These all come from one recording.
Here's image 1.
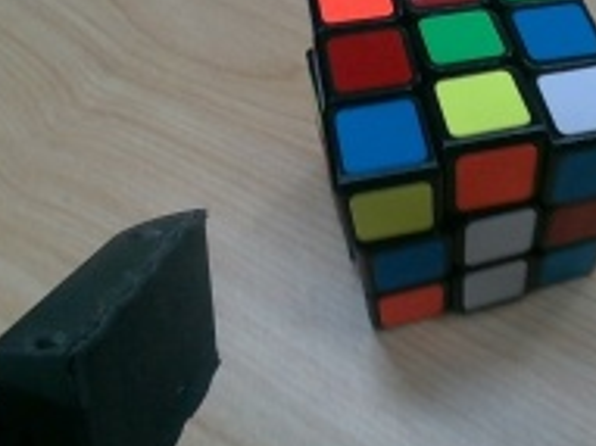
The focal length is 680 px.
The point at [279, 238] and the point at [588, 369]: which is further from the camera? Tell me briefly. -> I think the point at [279, 238].
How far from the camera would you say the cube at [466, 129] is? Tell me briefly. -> Maybe 4.5 inches.
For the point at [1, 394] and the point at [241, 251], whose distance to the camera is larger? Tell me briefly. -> The farther one is the point at [241, 251].
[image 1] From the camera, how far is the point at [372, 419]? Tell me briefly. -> The depth is 5.8 inches.
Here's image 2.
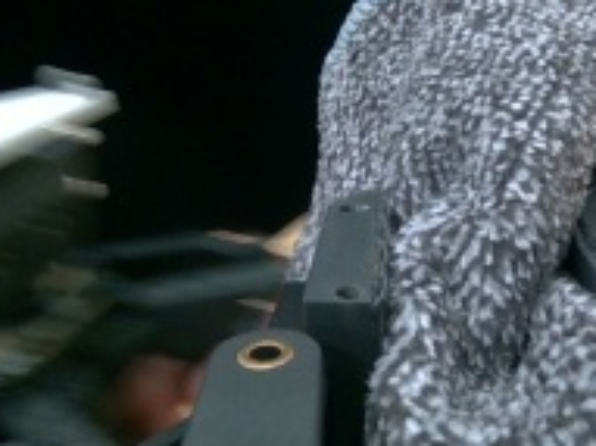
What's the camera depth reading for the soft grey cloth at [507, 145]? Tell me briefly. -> 3.3 inches.
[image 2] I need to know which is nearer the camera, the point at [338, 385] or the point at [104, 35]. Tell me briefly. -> Pretty sure it's the point at [338, 385].
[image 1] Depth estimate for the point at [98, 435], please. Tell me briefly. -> The point at [98, 435] sits about 2.8 inches away.
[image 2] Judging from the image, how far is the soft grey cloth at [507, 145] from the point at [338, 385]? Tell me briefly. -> Roughly 1.4 inches.
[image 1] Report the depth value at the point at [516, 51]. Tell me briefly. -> It's about 4.8 inches away.
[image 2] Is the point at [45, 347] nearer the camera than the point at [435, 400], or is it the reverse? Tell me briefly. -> The point at [435, 400], I think.
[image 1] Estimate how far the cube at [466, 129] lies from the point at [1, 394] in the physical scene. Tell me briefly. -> About 3.1 inches apart.
